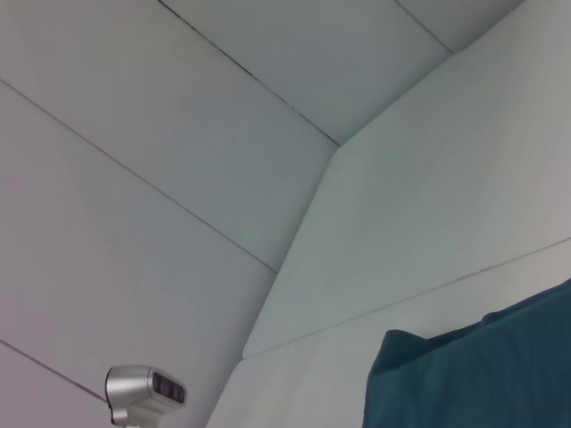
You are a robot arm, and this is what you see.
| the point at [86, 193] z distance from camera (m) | 1.02 |
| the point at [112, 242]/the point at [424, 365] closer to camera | point at [424, 365] |
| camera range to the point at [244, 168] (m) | 1.21 |
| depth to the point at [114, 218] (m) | 1.03 |
